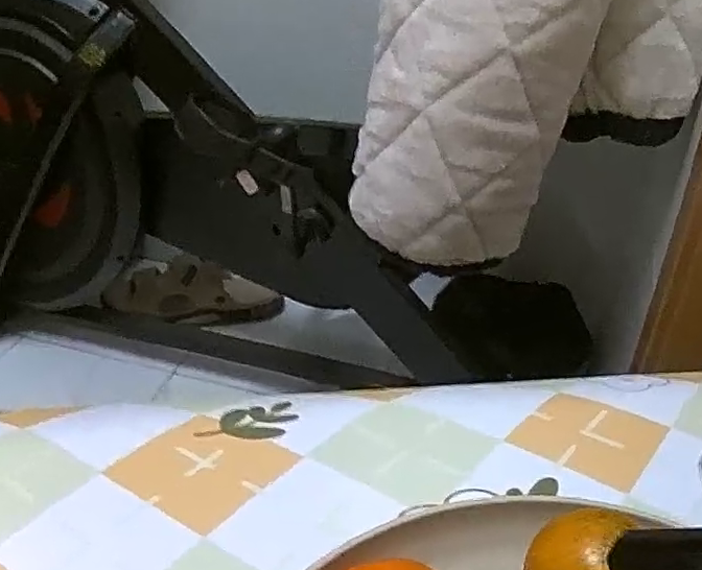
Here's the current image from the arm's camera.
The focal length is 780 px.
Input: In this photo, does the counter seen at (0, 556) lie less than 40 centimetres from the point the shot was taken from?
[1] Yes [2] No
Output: 1
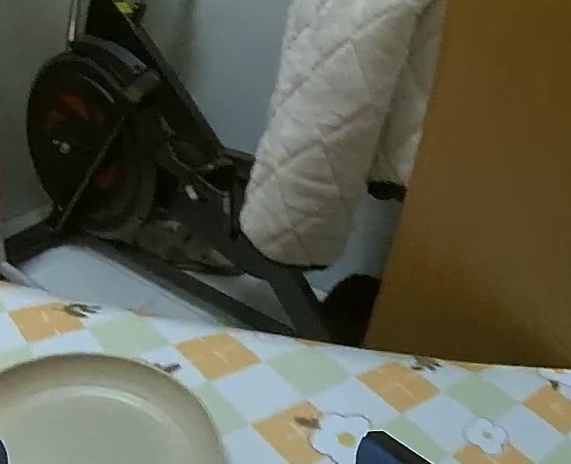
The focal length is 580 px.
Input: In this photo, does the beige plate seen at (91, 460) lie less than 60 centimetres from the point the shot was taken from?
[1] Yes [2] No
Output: 1
